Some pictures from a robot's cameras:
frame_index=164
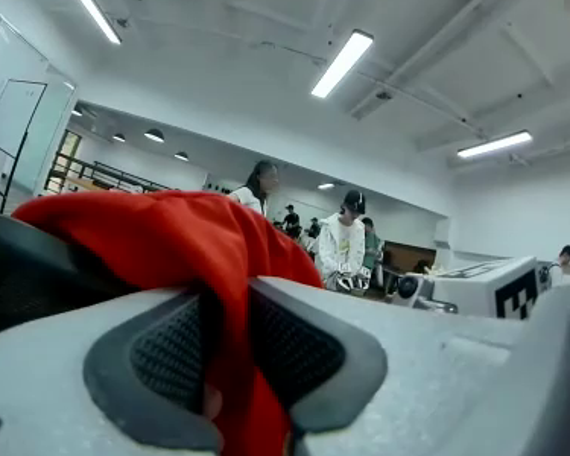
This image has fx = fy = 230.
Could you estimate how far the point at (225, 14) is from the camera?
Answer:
7.4ft.
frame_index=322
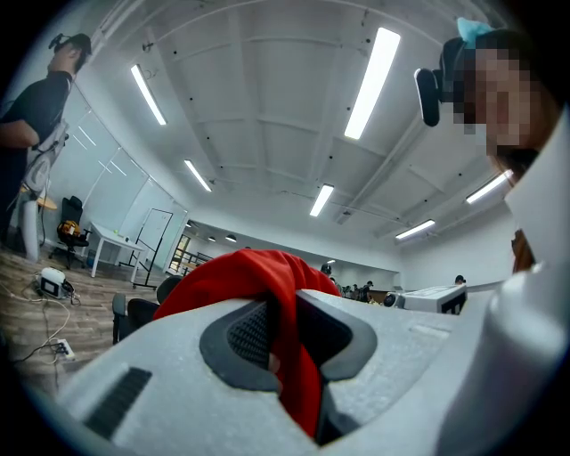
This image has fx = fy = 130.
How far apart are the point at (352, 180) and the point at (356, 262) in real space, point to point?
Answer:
9.1ft.
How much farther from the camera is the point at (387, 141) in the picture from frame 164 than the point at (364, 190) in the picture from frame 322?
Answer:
5.1ft.
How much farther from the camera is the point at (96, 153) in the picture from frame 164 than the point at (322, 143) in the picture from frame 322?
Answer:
5.4ft.
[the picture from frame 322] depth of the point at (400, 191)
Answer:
8.6ft.
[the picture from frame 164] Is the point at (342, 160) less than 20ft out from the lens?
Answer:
Yes.
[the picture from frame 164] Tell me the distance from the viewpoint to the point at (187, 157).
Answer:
14.8ft.
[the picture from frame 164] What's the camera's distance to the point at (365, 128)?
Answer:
13.9ft.
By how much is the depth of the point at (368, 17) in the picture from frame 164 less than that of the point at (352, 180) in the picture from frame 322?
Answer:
3.2ft.
